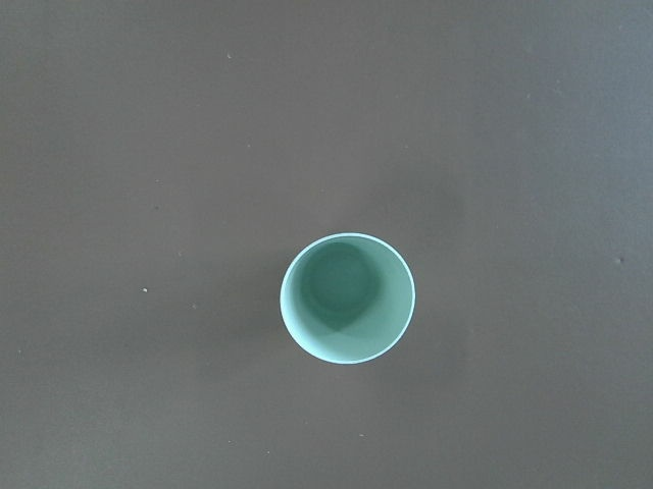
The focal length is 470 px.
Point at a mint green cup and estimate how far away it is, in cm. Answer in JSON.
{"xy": [348, 287], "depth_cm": 34.9}
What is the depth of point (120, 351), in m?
0.347
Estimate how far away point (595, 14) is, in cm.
35.0
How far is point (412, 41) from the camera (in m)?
0.345
